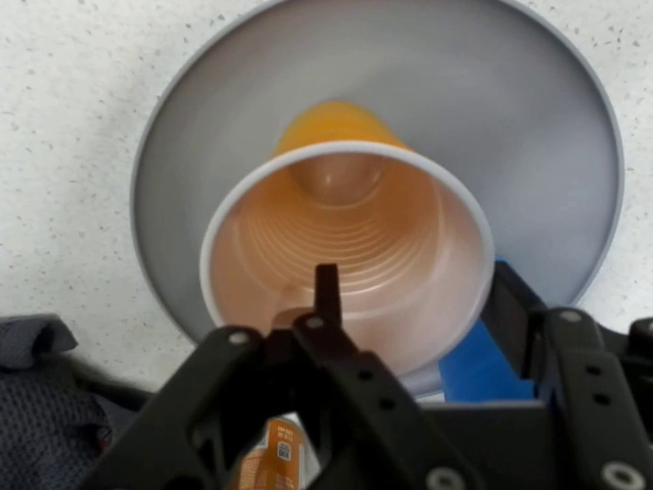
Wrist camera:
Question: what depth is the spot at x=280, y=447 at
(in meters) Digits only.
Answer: 0.353

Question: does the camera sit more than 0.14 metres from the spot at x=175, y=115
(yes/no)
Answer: yes

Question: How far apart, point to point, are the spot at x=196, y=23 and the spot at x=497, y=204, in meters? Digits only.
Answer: 0.184

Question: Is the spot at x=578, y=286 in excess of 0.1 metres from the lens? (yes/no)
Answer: yes

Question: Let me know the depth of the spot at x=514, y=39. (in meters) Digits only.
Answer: 0.230

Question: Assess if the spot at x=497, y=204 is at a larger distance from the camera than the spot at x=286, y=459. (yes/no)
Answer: no

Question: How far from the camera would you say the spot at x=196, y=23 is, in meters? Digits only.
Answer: 0.229

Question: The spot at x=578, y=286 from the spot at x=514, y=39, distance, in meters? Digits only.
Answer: 0.157

